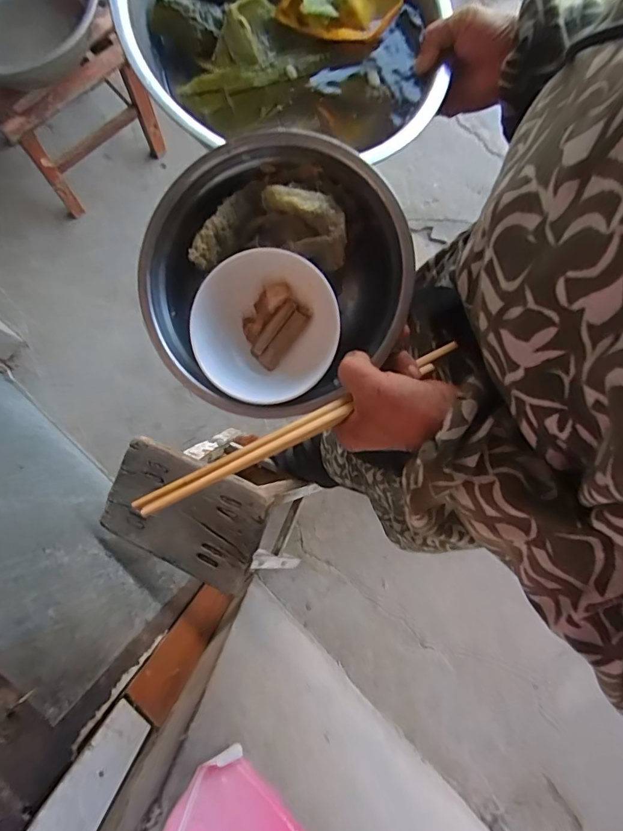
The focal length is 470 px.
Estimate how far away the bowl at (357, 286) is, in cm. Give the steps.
Opposite edges: (275, 129), (275, 419)
Actual size ≈ 23.2 cm
Size in the image = 419 - 129 = 290 px
Distance = focal length · actual size / size in the image = 470 · 23.2 / 290 = 37.6 cm
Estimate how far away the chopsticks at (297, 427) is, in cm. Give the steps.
Opposite edges: (133, 507), (456, 347)
Actual size ≈ 25.4 cm
Size in the image = √((456 - 133)² + (507 - 347)²) = 360 px
Distance = focal length · actual size / size in the image = 470 · 25.4 / 360 = 33.2 cm
